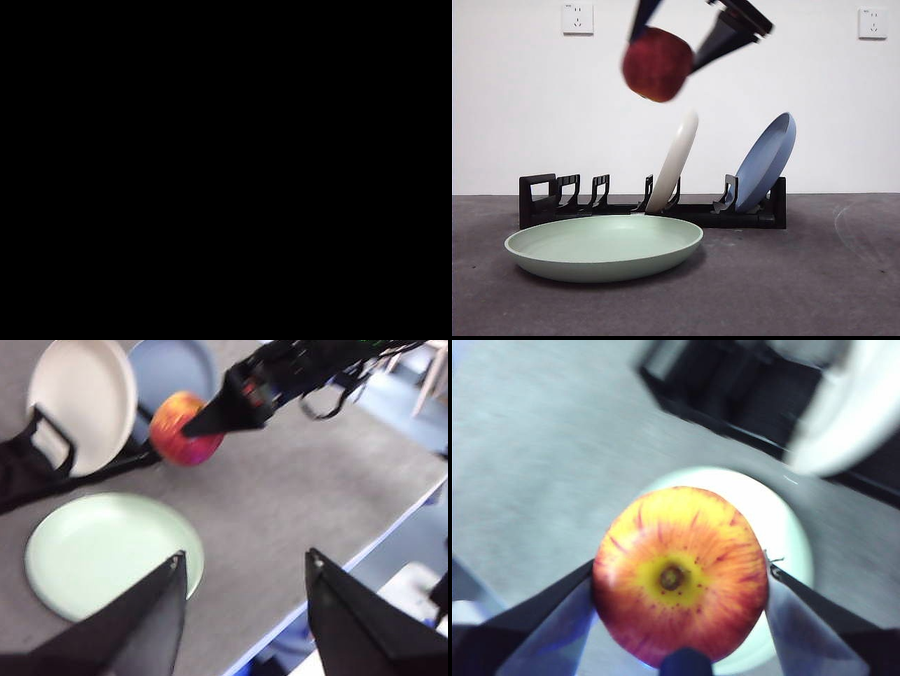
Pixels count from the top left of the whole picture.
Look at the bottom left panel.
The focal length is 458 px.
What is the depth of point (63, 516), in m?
0.580
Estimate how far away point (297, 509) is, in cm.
75.8
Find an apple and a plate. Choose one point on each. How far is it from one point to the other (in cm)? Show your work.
Apple: at (177, 427), depth ≈ 52.8 cm
Plate: at (113, 553), depth ≈ 57.9 cm
Gap across the image ≈ 17.7 cm
Depth gap = 57.9 - 52.8 = 5.1 cm
Distance = √(gap across the image² + depth gap²) = √(17.7² + 5.1²) = 18.4 cm
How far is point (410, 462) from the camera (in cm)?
99.0
